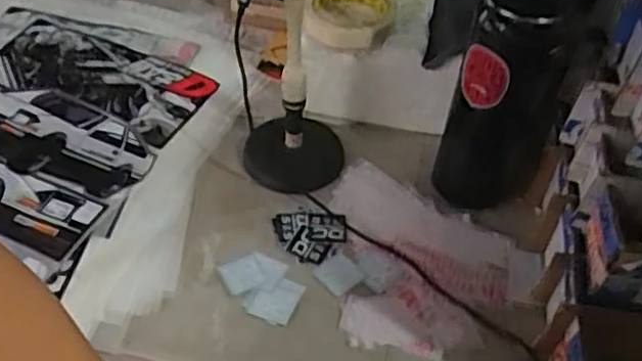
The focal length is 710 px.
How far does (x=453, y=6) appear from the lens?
0.75m

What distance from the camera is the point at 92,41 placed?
885 mm

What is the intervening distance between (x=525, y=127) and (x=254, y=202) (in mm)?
291

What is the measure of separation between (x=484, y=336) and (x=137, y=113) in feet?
1.47

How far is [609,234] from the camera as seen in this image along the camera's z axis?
0.55m

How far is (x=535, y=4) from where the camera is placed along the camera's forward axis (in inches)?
23.37

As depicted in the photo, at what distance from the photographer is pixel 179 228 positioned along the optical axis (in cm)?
70.1

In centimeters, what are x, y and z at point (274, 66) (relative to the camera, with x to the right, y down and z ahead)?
(-6.0, -14.4, 90.3)

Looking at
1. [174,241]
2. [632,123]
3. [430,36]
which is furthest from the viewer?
[430,36]

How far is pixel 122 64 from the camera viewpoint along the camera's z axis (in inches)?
34.34

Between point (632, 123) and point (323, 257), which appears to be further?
point (323, 257)

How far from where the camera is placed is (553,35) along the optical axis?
2.018 feet

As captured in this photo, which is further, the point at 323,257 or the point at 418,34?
the point at 418,34

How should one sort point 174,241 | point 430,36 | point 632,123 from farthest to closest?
1. point 430,36
2. point 174,241
3. point 632,123

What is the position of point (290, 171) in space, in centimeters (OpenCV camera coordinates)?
(-3.3, -1.0, 76.4)

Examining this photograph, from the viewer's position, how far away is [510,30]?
62.3cm

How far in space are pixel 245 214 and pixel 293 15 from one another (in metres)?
0.20

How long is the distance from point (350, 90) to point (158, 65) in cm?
24.5

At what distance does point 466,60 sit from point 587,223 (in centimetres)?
17.4

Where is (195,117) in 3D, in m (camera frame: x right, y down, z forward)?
(-0.146, -0.073, 0.813)

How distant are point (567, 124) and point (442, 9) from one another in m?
0.18

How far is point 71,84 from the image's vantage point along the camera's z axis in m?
0.84

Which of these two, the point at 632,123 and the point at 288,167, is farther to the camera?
the point at 288,167
